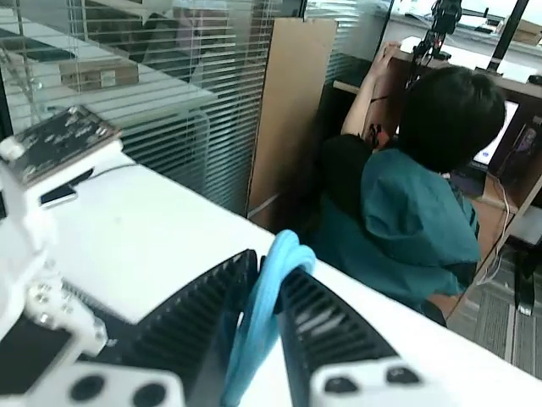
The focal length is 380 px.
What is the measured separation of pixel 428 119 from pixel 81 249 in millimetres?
687

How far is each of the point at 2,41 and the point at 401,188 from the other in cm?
77.1

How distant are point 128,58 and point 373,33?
1.278 meters

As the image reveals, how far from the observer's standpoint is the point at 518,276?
6.183 ft

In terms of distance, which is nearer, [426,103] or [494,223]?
[426,103]

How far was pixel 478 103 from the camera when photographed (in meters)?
0.755

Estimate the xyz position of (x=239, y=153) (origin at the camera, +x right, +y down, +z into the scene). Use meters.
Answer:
(-0.132, -0.167, 1.255)

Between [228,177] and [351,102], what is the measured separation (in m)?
0.783

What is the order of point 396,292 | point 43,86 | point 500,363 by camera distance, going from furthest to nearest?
1. point 396,292
2. point 43,86
3. point 500,363

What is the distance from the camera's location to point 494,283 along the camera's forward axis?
182.6cm

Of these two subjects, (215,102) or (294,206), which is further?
(294,206)

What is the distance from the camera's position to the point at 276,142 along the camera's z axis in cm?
137.8

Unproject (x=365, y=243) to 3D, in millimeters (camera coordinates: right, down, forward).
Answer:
(200, 93, 887)

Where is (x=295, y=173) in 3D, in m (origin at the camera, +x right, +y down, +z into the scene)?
(0.067, -0.129, 1.616)

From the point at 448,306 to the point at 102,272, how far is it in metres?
1.236

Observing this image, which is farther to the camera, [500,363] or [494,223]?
[494,223]

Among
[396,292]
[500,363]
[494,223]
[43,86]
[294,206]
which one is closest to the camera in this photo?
[500,363]

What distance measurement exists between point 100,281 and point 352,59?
4.848 ft

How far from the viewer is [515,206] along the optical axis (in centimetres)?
116.4

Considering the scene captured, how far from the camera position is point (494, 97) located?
76.3 centimetres

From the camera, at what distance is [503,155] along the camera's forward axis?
1.243 metres

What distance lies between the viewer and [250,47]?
1072 mm

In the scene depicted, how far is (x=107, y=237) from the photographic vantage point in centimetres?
58.3
